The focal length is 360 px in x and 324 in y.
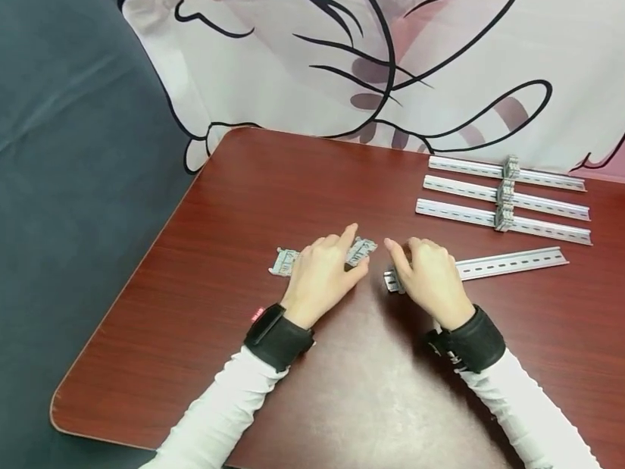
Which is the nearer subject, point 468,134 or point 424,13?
point 424,13

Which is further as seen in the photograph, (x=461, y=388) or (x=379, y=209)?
(x=379, y=209)

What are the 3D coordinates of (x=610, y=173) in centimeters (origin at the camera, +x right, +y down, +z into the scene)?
(56.8, -12.9, 62.4)

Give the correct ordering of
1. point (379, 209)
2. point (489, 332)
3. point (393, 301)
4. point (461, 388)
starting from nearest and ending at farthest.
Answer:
point (489, 332) < point (461, 388) < point (393, 301) < point (379, 209)

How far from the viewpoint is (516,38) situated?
1.532 ft

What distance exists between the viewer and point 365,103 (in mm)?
636

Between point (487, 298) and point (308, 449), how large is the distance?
1.067 feet

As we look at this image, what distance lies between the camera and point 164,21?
51.5 cm

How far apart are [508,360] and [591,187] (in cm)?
48.8

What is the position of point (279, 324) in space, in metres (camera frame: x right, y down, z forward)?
(-0.034, 0.105, 0.390)

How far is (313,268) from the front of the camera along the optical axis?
427 millimetres

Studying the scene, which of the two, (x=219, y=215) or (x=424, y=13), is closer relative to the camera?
(x=424, y=13)

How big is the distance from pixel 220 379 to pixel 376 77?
53.4 centimetres

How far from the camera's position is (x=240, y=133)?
0.77 m

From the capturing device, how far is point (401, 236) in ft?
1.95

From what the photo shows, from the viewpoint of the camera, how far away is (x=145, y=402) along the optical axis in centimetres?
46.0

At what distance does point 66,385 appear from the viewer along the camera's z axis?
480mm

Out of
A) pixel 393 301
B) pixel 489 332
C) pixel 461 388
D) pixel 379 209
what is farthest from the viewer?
pixel 379 209

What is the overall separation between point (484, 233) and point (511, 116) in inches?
9.00

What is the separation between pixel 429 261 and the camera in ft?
1.35

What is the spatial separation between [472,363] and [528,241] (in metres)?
0.31

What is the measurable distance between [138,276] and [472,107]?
1.984 ft

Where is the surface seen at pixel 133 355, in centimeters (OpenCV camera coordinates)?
(-22.4, 17.0, 49.4)
